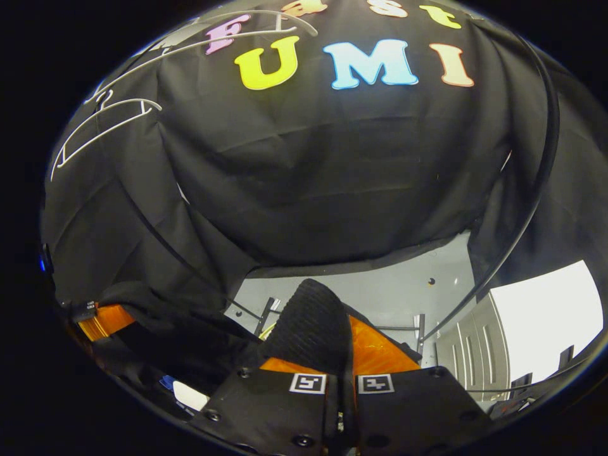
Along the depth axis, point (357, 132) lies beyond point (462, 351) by 34.9 cm.
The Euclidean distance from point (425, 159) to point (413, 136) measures 13.5 cm.
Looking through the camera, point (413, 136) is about 65.2 cm away.
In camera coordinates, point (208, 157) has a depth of 84.9 cm.
